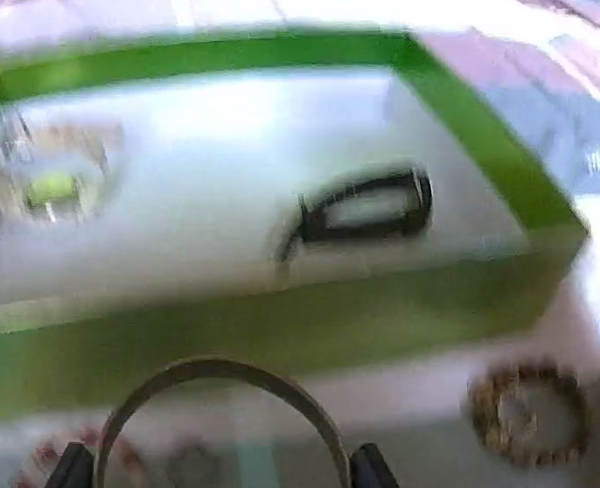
Prompt: Between pixel (367,403) and pixel (151,446), how far is it in cm? Digits only.
Response: 9.3

Prompt: If I'm looking through this camera, how far away is pixel (285,181) in cm? Digits only.
Response: 32.0

Prompt: How far does pixel (151,446) lie from the point of view of this shot in cm? Digits only.
Response: 19.7

Prompt: What's the front-to-back distance from pixel (508,264) to pixel (379,233), relative to the camera in cm? Digits only.
Response: 7.6

Prompt: Which one's nearer, pixel (419,434) or pixel (169,359)?
Response: pixel (169,359)

Prompt: Give an estimate of the distance between pixel (379,233) and pixel (285,181). Measure in cm. Digits only.
Response: 6.9

Prompt: How far is pixel (367,403) from where the picture was taken in cm? Digits only.
Response: 22.3

